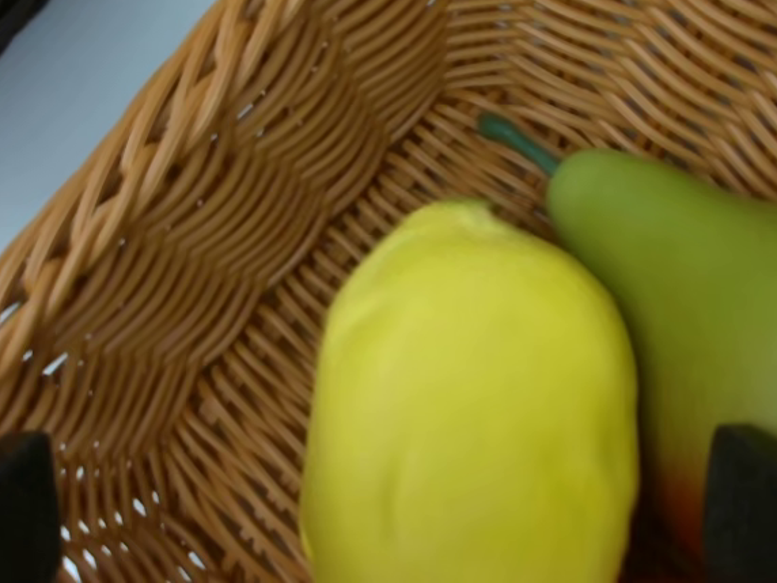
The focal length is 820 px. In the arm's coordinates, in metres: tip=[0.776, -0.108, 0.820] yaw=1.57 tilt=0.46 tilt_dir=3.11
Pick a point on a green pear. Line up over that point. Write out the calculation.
Green pear: at (686, 256)
Going straight down, the gripper lands at: (387, 461)
Gap right in the image ≈ 0.053 m
Gap up in the image ≈ 0.033 m
Image right, in the arm's axes = (cos(yaw), sin(yaw)) = (cos(1.57), sin(1.57)) = (0.001, 1.000)
Image up, in the arm's axes = (-sin(yaw), cos(yaw)) = (-1.000, 0.001)
Move = gap right · image right + gap up · image up = 0.053 · (0.001, 1.000) + 0.033 · (-1.000, 0.001) = (-0.033, 0.053) m
New position = tip + move = (0.776, -0.108) + (-0.033, 0.053) = (0.743, -0.055) m
Distance to move = √((-0.033)² + 0.053²) = 0.062 m
Already lined up (within 0.02 m)? 0.062 ≥ 0.02, so no
